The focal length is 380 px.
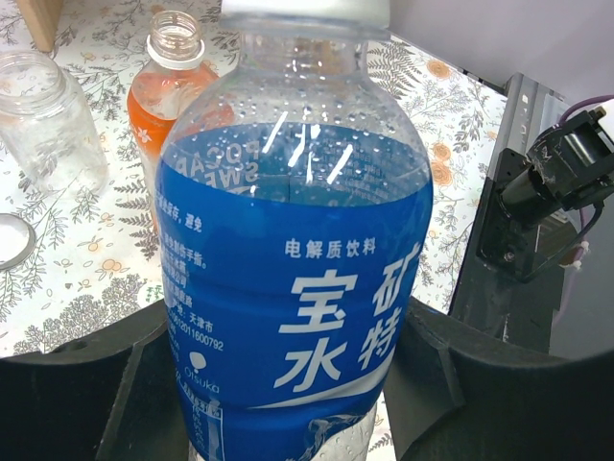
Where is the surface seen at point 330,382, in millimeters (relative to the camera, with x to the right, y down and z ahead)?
(6, 30, 75)

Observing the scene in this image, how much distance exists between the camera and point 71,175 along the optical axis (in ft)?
1.136

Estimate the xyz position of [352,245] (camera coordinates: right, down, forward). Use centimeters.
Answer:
(0.9, 0.2, 6.3)

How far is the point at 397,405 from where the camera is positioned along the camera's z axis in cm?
11.5

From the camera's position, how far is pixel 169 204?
67 mm

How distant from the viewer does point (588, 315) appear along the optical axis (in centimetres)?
45.1

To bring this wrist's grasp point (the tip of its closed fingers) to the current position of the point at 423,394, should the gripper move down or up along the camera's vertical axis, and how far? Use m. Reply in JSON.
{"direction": "down", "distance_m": 0.021}

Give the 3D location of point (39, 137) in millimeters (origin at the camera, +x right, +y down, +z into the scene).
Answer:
(-205, -76, 293)

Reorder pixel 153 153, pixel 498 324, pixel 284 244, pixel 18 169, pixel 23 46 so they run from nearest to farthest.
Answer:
pixel 284 244, pixel 153 153, pixel 18 169, pixel 498 324, pixel 23 46

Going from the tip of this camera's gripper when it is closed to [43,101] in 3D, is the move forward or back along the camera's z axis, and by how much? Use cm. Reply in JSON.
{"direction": "forward", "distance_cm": 13.0}

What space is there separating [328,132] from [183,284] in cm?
3.8

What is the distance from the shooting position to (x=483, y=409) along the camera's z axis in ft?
0.198

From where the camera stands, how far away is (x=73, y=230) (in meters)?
0.359

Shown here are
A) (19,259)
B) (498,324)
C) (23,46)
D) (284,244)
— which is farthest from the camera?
(23,46)

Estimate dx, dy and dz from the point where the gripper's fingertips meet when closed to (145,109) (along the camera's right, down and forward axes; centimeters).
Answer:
(-9.0, -9.2, 7.2)

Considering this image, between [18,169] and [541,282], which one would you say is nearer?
[18,169]

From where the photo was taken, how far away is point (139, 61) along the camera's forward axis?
471 mm

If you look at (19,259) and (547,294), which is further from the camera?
(547,294)

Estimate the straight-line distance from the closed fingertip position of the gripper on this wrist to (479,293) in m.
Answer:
0.350

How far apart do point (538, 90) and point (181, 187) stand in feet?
2.483

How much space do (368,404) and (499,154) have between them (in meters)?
0.548

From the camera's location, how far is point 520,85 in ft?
2.077

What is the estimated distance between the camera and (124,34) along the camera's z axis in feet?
1.598

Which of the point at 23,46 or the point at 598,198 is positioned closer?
the point at 598,198

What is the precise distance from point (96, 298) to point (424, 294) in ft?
1.080

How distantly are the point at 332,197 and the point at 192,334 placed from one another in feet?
0.126

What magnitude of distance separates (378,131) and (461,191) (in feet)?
1.536
